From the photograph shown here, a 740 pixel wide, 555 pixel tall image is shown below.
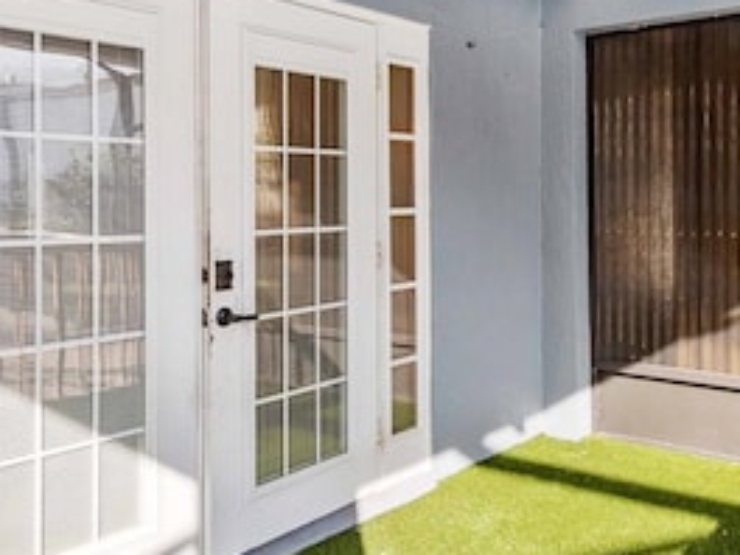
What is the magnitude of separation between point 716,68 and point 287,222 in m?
2.52

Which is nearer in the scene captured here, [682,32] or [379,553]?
[379,553]

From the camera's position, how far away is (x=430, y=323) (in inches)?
166

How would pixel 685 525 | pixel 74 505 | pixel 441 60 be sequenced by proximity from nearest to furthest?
pixel 74 505
pixel 685 525
pixel 441 60

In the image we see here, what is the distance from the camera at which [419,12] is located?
13.3 ft

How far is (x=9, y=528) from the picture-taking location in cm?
278

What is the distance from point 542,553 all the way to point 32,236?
2.18 metres

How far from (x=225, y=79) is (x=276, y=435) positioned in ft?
4.74

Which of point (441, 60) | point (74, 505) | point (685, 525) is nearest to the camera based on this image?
point (74, 505)

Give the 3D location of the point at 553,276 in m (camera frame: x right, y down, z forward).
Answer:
(1.11, -0.01, 4.95)

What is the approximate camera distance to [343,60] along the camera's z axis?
3.71 meters

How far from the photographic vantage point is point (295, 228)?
358 centimetres

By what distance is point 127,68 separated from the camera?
9.82ft

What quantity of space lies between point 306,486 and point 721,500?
190 cm

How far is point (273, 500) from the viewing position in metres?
3.52

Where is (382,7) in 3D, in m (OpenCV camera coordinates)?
(0.07, -1.26, 3.88)

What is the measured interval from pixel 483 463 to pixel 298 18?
2483mm

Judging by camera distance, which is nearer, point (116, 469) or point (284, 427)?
point (116, 469)

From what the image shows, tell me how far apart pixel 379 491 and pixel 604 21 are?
282 cm

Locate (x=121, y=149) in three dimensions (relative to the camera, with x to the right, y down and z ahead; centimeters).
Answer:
(-84, -44, 299)

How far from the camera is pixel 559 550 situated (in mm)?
3321

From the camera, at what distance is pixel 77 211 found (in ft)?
9.43

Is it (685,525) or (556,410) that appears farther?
(556,410)
